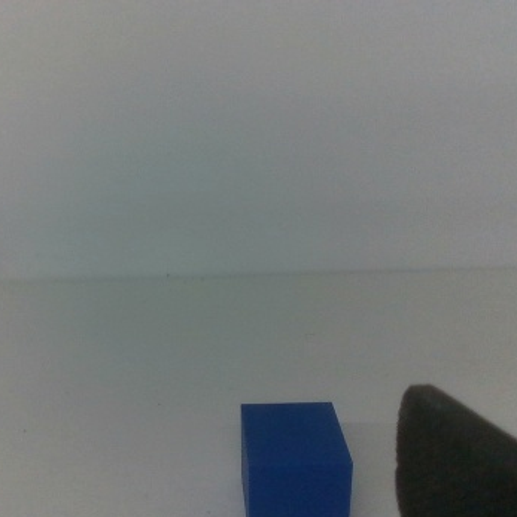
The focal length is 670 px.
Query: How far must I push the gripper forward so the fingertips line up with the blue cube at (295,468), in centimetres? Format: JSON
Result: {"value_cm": 16.2}
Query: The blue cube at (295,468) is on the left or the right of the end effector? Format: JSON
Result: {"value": "right"}
